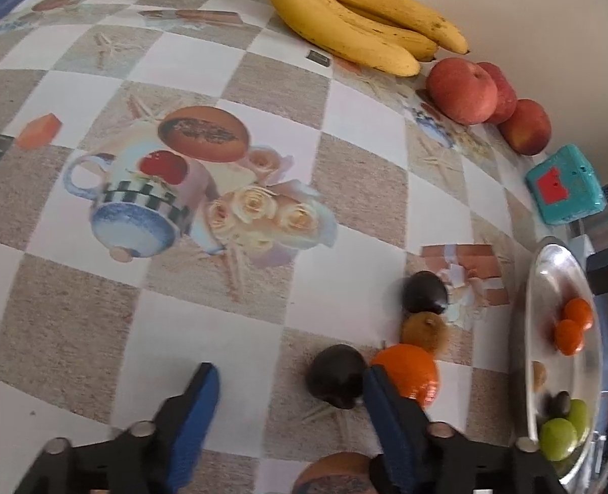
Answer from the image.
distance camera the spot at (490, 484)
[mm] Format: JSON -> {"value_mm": 56}
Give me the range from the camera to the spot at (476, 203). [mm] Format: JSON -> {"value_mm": 233}
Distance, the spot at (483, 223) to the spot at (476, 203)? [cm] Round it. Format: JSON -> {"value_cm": 2}
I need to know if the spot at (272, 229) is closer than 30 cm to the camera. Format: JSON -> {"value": true}
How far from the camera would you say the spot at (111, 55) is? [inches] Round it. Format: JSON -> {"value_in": 6}
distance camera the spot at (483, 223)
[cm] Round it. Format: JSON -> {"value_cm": 23}
